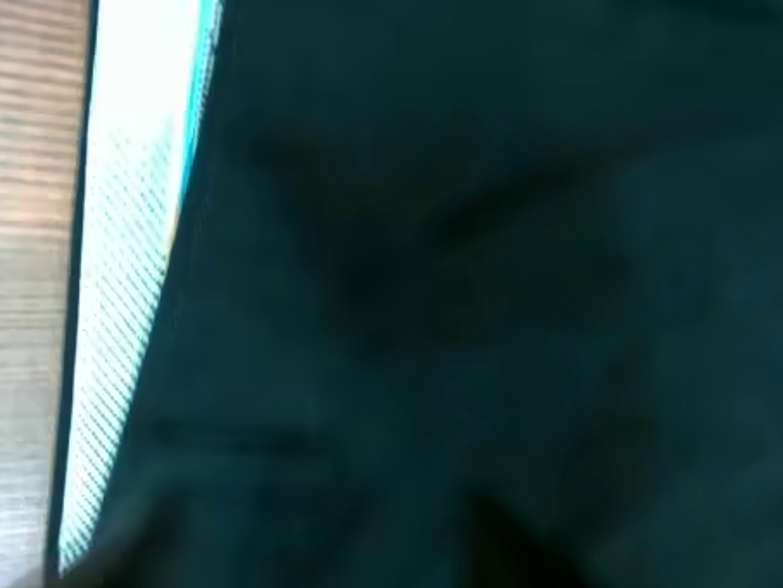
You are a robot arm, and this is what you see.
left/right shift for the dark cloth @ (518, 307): 5.5 centimetres to the right.
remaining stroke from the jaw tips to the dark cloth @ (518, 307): 7.1 centimetres.
